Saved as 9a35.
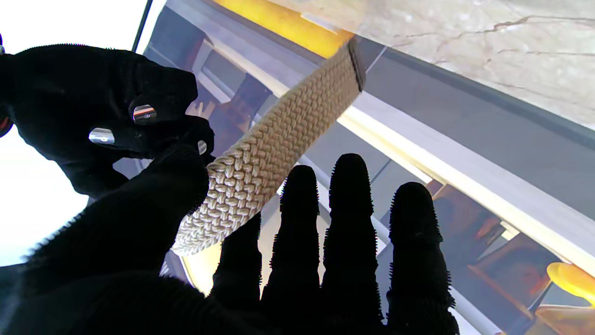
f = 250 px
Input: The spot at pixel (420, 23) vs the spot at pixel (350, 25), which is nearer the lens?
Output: spot at pixel (420, 23)
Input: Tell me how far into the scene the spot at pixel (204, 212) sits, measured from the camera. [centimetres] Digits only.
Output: 10.6
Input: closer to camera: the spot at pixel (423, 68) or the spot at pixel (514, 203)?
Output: spot at pixel (514, 203)
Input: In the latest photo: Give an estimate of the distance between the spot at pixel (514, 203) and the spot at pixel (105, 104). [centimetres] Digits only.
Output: 43.5
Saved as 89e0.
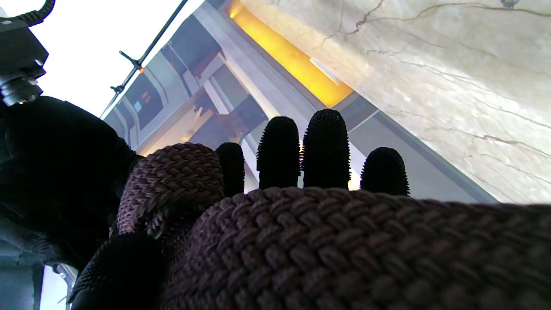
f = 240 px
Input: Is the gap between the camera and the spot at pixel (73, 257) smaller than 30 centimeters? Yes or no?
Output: yes
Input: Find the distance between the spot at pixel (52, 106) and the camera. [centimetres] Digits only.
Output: 16.4
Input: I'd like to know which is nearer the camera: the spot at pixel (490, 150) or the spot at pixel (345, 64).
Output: spot at pixel (490, 150)
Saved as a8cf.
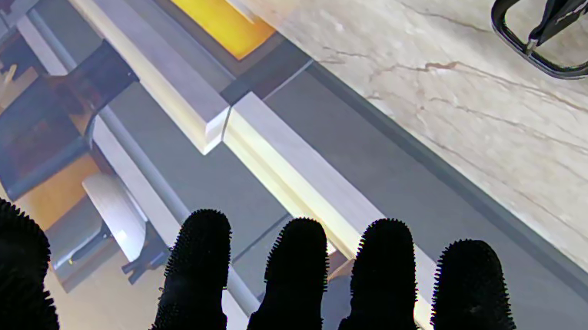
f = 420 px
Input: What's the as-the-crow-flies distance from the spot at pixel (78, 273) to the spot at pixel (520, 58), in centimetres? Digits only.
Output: 48.4
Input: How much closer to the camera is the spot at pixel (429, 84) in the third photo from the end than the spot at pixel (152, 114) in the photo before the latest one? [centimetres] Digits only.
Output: 46.4
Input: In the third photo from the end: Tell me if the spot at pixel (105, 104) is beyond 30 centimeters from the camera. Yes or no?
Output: no
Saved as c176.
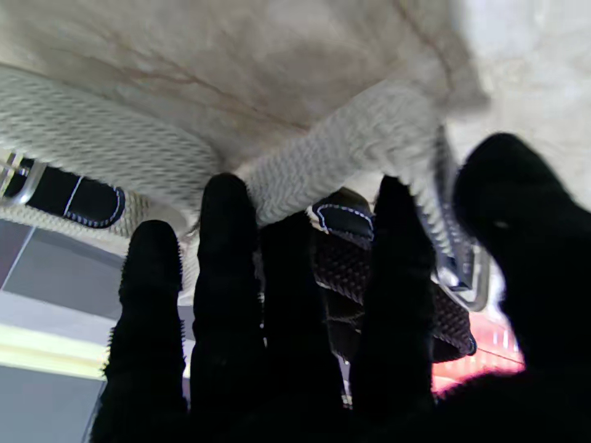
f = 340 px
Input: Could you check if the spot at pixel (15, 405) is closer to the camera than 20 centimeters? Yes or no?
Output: no
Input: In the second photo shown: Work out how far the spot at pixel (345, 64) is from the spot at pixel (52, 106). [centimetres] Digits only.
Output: 40.9
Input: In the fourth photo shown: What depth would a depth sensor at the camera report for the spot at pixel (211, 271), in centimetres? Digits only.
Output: 9.4
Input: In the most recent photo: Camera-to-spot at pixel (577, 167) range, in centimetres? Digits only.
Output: 11.8
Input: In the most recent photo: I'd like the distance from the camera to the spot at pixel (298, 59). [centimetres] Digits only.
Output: 10.2
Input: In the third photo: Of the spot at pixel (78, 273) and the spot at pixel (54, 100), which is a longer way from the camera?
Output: spot at pixel (54, 100)
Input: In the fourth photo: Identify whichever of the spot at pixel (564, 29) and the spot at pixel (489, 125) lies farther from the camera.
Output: spot at pixel (489, 125)
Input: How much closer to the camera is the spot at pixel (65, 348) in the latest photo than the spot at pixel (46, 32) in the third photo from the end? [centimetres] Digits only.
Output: 40.3
